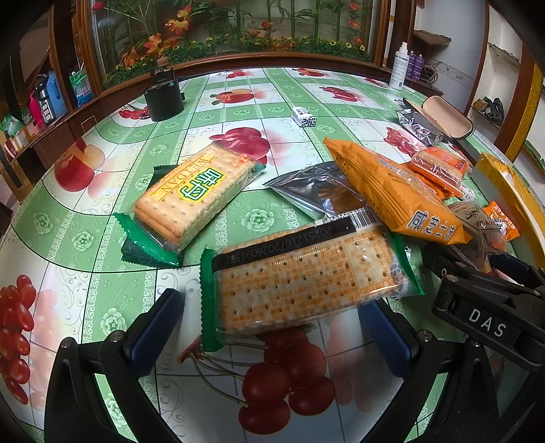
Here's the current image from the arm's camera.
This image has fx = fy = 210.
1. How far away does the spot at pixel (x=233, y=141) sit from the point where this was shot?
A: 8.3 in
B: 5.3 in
A
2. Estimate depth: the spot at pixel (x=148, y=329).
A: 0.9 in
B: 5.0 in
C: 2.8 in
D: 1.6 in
C
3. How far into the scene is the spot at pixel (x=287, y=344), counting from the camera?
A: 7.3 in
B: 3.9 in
B
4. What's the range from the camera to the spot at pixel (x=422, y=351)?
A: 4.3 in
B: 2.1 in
B
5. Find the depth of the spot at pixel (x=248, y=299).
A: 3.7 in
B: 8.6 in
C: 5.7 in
A
